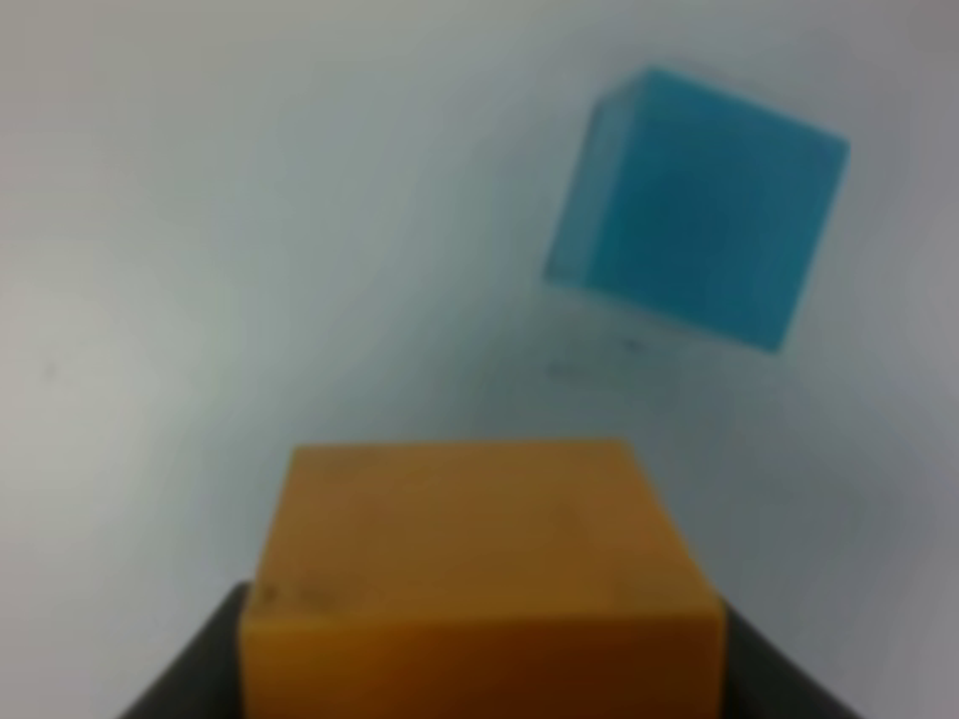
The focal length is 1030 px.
Quick one: is the blue cube under 23 millimetres wide? (yes/no)
No

Tell me the distance between the camera and the blue cube. Tell me briefly.
Depth: 192 millimetres.

